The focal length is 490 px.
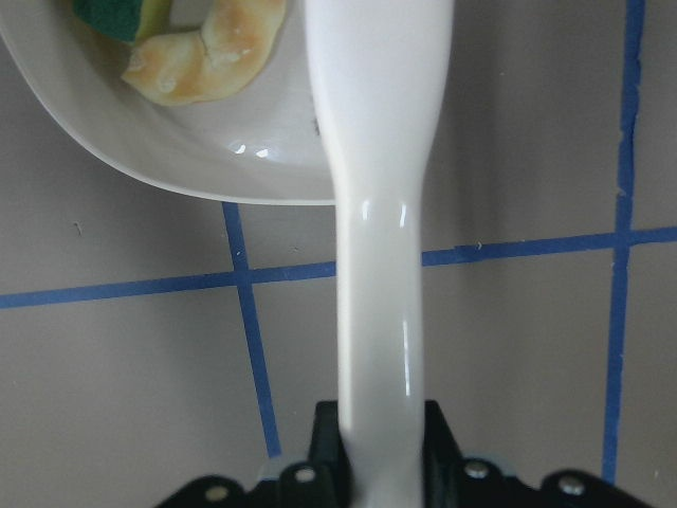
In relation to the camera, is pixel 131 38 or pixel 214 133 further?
pixel 214 133

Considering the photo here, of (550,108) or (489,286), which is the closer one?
(550,108)

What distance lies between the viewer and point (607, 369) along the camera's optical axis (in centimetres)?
32.8

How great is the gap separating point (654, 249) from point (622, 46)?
0.406 ft

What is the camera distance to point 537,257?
0.309 m

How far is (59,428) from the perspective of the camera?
1.189ft

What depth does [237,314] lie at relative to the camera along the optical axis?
1.078ft

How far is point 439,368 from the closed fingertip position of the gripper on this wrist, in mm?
183

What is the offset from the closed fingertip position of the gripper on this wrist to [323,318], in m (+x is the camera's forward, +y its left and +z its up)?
(0.166, 0.025, 0.015)

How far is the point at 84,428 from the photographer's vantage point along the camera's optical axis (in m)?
0.361

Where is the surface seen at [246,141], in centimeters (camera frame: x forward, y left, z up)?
(28.5, 5.7, 6.4)

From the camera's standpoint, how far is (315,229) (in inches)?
12.12

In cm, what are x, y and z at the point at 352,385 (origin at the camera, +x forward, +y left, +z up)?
(11.8, -0.2, -3.3)

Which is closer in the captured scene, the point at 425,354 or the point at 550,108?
the point at 550,108

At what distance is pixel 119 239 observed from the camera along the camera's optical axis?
0.316m

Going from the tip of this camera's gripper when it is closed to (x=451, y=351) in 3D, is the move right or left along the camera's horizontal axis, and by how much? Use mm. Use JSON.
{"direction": "right", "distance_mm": 61}

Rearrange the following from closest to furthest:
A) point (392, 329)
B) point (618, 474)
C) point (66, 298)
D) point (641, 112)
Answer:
point (392, 329)
point (641, 112)
point (66, 298)
point (618, 474)

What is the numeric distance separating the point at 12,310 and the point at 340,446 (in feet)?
0.996

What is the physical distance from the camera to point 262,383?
0.343 m

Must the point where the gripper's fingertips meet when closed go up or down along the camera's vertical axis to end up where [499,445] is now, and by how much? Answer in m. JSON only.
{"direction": "down", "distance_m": 0.079}

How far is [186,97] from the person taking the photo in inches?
10.34

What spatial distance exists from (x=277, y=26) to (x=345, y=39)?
0.512 feet

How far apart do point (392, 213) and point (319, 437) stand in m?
0.064

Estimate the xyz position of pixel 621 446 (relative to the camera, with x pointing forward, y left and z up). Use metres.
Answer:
(0.345, -0.196, -0.138)

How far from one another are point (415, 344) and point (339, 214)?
0.038 meters

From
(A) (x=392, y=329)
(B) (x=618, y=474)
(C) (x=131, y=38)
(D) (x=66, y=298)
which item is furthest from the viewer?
(B) (x=618, y=474)

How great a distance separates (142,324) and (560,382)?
28.8 cm
